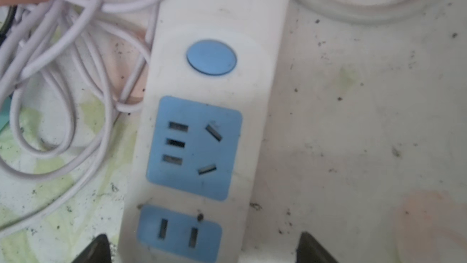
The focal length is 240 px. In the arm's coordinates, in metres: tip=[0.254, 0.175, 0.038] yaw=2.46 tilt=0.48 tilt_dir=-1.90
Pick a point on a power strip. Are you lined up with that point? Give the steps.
Power strip: pixel (237, 5)
Where the gripper would land: (201, 246)
Gap right in the picture: about 0.014 m
Gap up in the picture: about 0.089 m
Picture right, in the arm's axes = (cos(yaw), sin(yaw)) = (cos(2.46), sin(2.46)) = (-0.777, 0.630)
Picture up, in the arm's axes = (-sin(yaw), cos(yaw)) = (-0.630, -0.777)
Move = gap right * picture right + gap up * picture up = 0.014 * (-0.777, 0.630) + 0.089 * (-0.630, -0.777) = (-0.067, -0.060) m
New position = tip + move = (0.254, 0.175) + (-0.067, -0.060) = (0.187, 0.115) m
Length of the move = sqrt((-0.067)^2 + (-0.060)^2) = 0.090 m
Lined up (within 0.02 m)? 0.090 >= 0.02, so no
